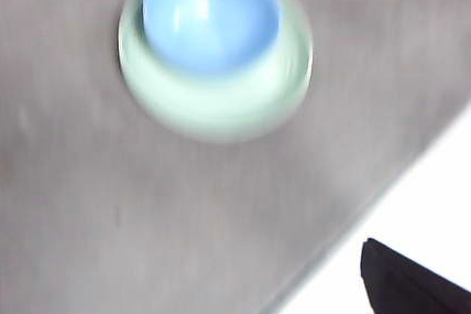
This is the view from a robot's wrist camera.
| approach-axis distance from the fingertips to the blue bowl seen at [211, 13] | 448 millimeters. |
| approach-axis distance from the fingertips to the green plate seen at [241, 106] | 381 millimeters. |
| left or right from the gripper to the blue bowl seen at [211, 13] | Right. |
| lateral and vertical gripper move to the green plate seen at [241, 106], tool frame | Right by 62 millimeters, then down by 79 millimeters. |
